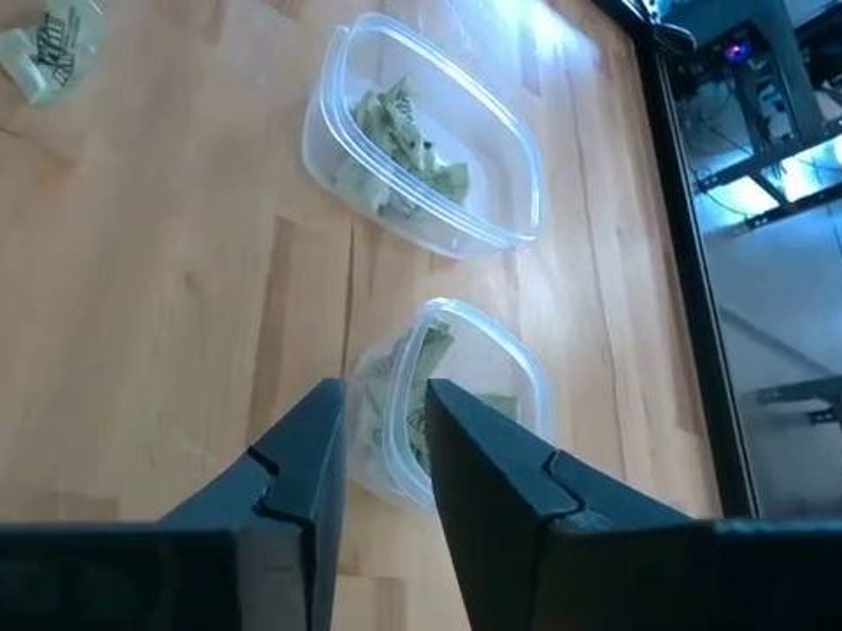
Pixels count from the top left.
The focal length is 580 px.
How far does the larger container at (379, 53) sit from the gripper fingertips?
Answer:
10.4 in
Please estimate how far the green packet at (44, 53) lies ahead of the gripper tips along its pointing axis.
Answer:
5.8 in
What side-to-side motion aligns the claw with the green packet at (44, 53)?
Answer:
5.1 in left
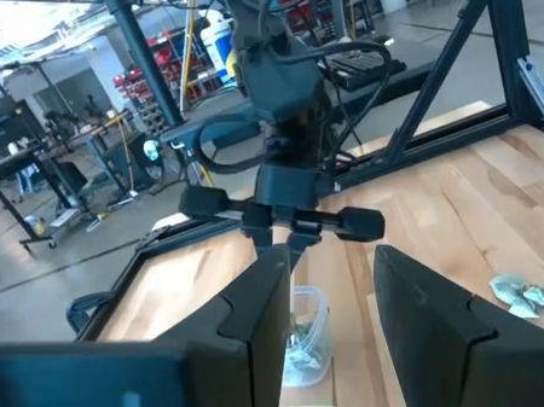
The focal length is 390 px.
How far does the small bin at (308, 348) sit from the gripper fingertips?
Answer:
9.8 in
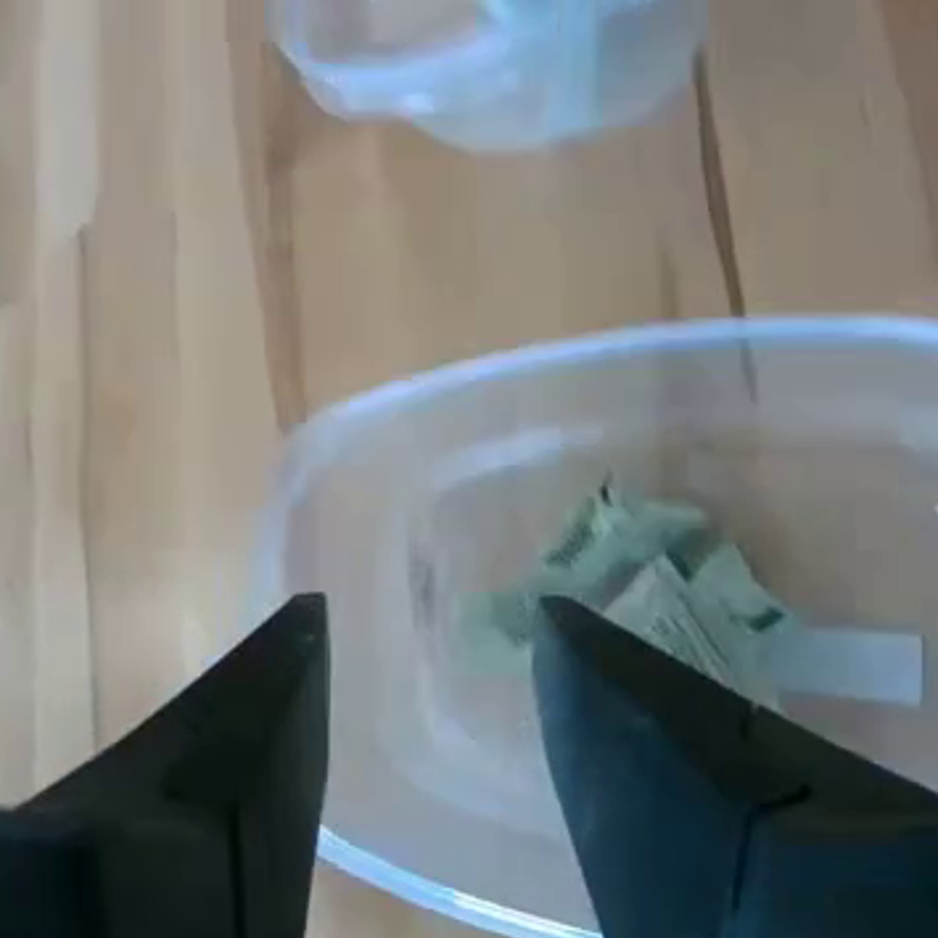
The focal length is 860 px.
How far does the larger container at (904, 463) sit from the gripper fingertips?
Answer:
3.9 in
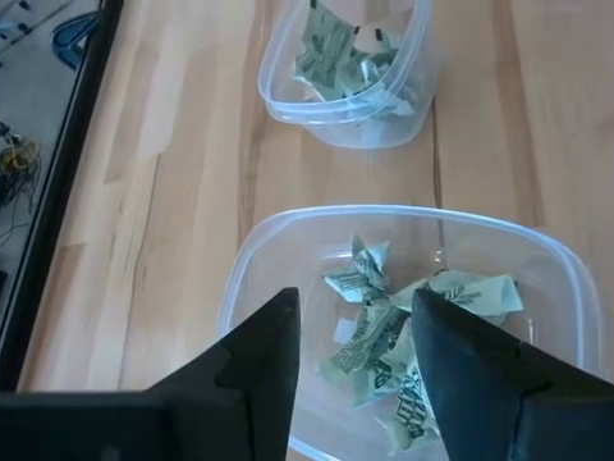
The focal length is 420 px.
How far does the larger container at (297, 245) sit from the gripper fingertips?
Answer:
5.3 in
